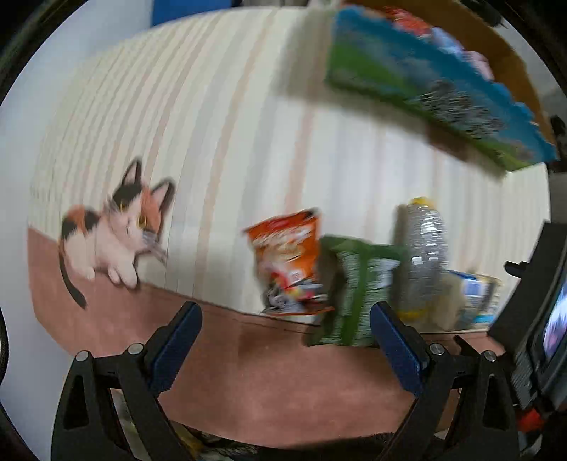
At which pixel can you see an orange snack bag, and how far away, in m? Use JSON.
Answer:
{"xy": [289, 259], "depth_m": 0.182}

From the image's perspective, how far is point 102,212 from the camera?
0.732ft

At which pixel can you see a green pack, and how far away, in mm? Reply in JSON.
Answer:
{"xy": [354, 291], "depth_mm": 182}

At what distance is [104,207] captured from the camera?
0.223 meters

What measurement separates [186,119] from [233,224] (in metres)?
0.147

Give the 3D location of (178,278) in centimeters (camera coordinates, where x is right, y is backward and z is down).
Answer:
(-11.8, -22.1, 4.2)

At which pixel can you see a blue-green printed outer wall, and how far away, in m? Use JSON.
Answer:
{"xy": [425, 82], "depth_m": 0.126}

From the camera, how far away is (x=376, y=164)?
8.20 inches

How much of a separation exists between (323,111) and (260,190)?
0.116 metres

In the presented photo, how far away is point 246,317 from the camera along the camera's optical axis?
0.219 m

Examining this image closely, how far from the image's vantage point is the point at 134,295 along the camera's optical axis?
22.5 centimetres

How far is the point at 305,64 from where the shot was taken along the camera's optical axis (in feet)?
0.683

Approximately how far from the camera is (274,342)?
0.219 metres

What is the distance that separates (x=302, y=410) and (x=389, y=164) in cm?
31.8

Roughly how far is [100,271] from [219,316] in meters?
0.195

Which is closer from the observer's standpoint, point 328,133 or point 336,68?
point 336,68

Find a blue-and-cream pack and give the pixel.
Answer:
(475, 298)

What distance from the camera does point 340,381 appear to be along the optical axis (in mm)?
218

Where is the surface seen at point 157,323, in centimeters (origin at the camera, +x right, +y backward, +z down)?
(-15.6, -22.3, 10.1)

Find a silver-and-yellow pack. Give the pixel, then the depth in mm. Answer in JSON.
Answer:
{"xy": [424, 248], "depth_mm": 186}

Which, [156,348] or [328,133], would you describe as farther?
[328,133]

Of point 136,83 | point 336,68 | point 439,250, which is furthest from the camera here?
point 136,83
